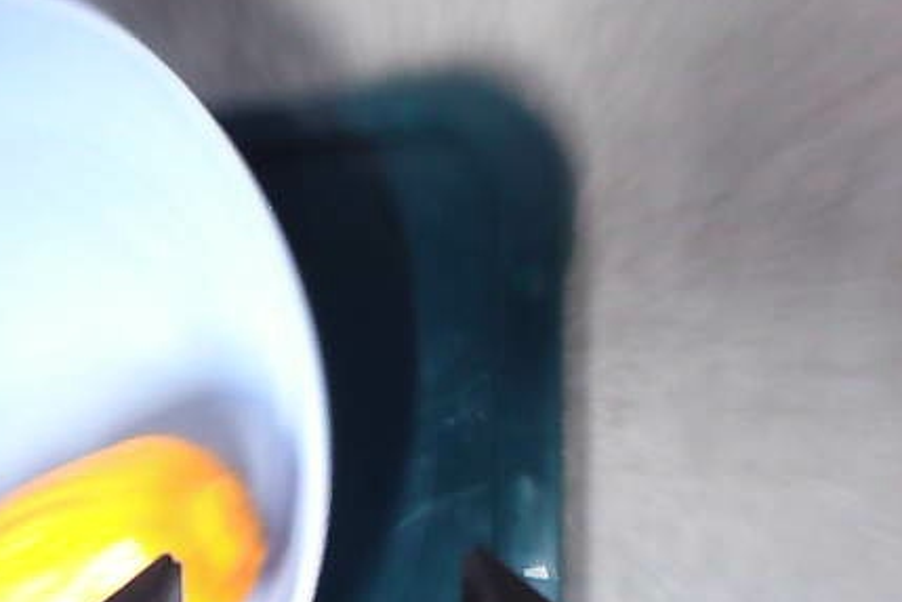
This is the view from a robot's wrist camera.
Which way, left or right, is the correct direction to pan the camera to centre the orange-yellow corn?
left

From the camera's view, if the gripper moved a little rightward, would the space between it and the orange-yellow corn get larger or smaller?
larger

